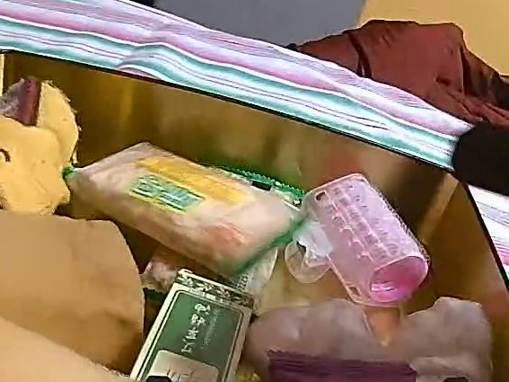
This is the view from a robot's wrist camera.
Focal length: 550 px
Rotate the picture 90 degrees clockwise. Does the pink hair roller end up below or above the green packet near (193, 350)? below
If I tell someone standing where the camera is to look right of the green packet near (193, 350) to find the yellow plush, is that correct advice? no
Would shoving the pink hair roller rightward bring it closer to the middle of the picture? no
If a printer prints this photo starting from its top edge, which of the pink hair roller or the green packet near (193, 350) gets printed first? the pink hair roller
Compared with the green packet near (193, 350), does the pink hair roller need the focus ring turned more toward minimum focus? no
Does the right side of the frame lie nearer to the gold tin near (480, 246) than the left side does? yes
